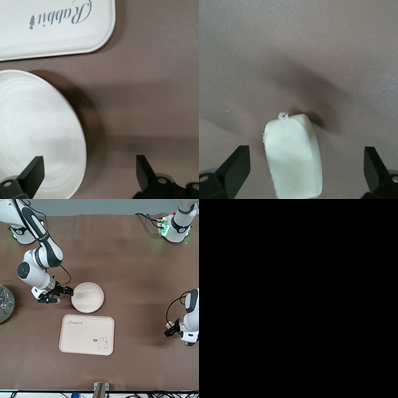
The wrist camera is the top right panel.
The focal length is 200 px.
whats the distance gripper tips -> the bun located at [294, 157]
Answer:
0.024 m
